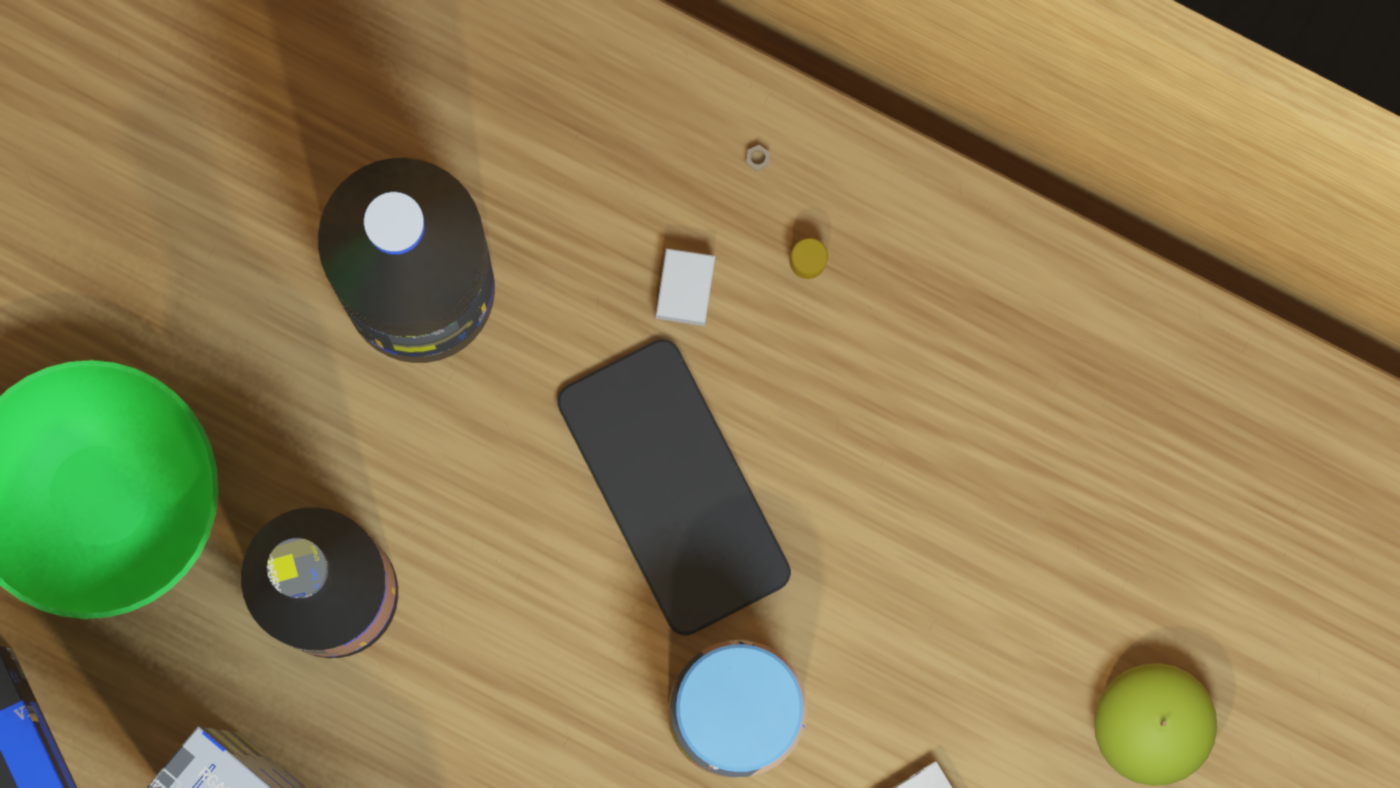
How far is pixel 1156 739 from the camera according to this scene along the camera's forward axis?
255.2 cm

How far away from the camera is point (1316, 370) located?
8.646 ft

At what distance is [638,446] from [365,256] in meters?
0.313

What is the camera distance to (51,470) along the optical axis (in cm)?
261.1

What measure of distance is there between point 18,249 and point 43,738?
0.290 metres

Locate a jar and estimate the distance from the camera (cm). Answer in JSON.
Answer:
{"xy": [737, 709], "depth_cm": 246.2}

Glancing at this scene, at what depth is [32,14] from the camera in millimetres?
2639

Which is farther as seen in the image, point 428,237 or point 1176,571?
point 1176,571

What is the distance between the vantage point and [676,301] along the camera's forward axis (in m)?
2.610

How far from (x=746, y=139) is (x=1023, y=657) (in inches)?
13.44

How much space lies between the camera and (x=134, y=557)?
8.547 ft

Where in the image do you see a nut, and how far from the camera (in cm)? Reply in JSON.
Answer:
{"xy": [751, 163], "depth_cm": 263.2}

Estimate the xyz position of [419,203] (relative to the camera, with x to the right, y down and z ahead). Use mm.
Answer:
(-146, -99, 2350)

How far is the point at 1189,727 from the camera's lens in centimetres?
255.4

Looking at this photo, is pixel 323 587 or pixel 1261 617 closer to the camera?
pixel 323 587

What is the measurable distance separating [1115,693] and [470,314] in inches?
16.76

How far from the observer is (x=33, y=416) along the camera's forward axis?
8.518 ft

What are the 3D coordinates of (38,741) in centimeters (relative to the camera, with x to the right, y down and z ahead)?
(-37.0, 19.4, 253.4)
